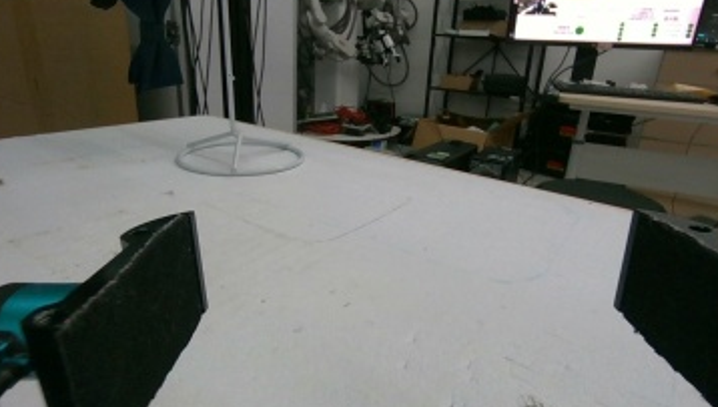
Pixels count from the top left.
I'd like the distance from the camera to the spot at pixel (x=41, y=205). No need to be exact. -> 0.3 meters
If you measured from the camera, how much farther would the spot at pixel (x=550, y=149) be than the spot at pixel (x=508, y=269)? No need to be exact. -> 2.4 meters
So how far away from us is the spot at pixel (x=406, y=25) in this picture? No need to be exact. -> 3.2 meters
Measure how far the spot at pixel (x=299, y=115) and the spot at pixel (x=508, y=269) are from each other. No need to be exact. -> 2.9 meters
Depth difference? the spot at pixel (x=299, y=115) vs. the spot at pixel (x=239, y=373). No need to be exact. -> 2.9 meters
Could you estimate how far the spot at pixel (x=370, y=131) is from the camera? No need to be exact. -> 3.1 meters
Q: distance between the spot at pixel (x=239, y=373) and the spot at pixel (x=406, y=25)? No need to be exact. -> 3.4 meters
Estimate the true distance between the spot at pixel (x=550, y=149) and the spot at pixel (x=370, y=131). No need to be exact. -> 1.2 meters
